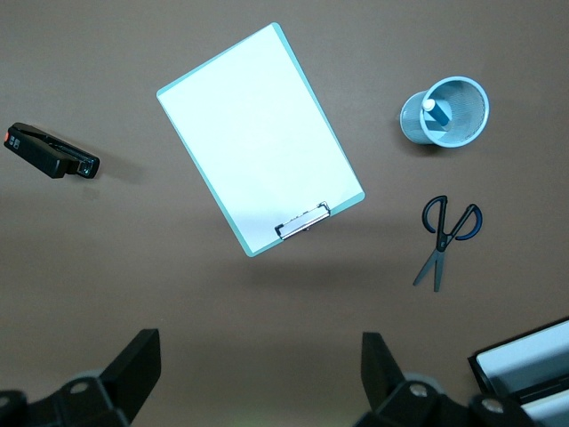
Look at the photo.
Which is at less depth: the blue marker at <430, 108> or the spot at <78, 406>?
the spot at <78, 406>
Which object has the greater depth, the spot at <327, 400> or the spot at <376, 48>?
the spot at <327, 400>
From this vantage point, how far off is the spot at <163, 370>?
630 millimetres
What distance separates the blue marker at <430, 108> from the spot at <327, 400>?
525 millimetres
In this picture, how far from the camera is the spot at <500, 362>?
584 millimetres
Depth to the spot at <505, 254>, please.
571 millimetres
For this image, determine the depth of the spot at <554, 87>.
526 millimetres
